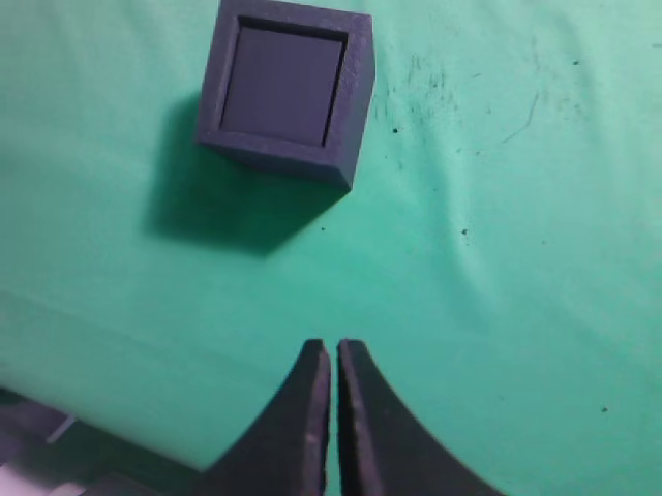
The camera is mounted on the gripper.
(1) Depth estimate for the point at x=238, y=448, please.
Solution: approximately 0.074 m
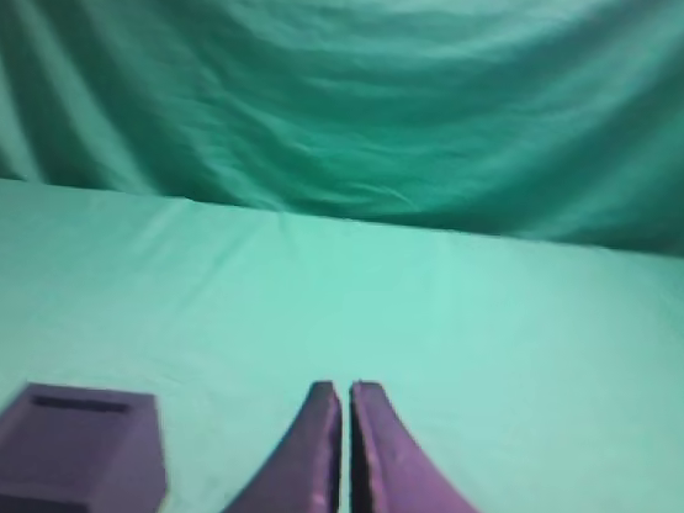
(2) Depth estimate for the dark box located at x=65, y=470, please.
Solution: approximately 0.295 m
